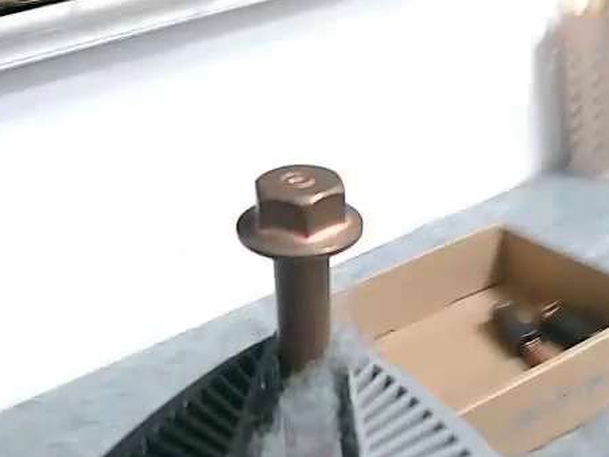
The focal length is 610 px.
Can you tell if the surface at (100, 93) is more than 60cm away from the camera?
no

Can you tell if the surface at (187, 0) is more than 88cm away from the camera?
no

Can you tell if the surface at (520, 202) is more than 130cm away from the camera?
no

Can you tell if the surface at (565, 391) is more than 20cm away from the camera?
yes

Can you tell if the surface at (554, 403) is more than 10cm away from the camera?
yes

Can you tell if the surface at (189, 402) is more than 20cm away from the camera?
no

